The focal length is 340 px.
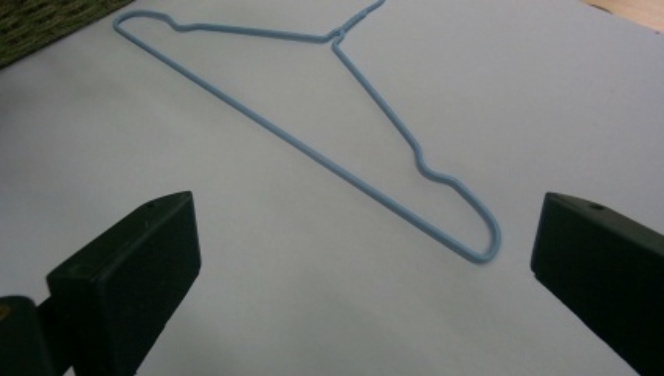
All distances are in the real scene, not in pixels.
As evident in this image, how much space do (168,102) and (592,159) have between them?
32.8 cm

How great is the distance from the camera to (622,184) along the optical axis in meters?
0.23

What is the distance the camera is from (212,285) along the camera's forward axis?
0.693 feet

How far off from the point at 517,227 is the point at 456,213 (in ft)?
0.13

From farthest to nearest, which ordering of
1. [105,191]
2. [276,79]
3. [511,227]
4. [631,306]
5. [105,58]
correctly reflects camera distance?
[105,58] → [276,79] → [105,191] → [511,227] → [631,306]

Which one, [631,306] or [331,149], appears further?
[331,149]

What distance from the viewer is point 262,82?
289 millimetres

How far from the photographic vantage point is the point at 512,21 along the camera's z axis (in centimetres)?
30.9

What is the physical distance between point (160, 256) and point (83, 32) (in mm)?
368

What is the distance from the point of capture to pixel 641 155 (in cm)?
23.8

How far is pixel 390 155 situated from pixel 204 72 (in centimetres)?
18.0

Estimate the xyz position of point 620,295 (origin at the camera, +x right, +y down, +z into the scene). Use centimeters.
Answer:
(6.0, 2.2, 7.0)

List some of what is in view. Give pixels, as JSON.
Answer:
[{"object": "hanger", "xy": [329, 149]}]

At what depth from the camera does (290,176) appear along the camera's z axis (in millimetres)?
245

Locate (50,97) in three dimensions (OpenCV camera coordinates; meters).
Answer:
(-0.241, -0.077, 0.291)

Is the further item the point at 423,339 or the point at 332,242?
the point at 332,242

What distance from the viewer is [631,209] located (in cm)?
22.0

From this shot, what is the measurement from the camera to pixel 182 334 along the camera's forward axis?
0.20 m
